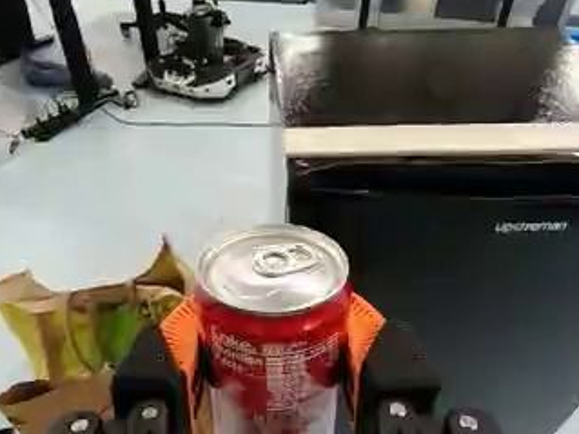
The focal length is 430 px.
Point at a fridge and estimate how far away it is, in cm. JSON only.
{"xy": [520, 198], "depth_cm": 40.9}
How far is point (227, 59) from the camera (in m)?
2.46
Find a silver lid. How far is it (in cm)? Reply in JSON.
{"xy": [265, 269], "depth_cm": 16.4}
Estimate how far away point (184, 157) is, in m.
1.93
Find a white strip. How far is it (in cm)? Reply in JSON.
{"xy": [516, 138], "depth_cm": 42.3}
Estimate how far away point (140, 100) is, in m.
2.41
